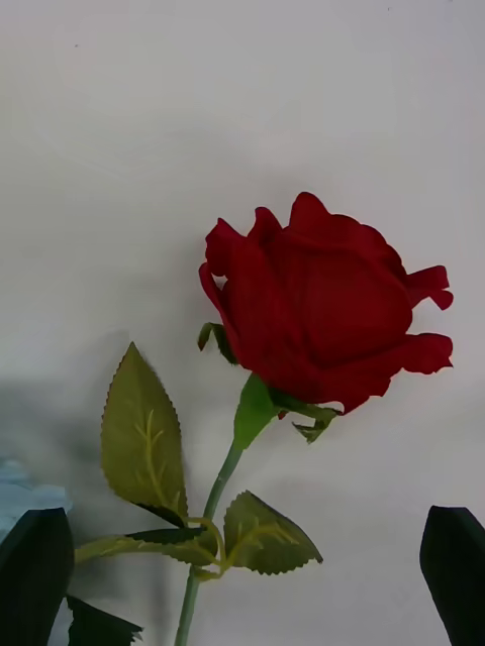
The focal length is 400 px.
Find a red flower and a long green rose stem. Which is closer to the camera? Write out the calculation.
Red flower: at (320, 306), depth ≈ 10.9 cm
Long green rose stem: at (186, 618), depth ≈ 18.6 cm
Depths: 10.9 < 18.6
Closer: red flower
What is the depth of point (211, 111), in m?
0.163
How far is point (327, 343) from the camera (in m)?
0.110
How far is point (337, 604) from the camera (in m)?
0.197
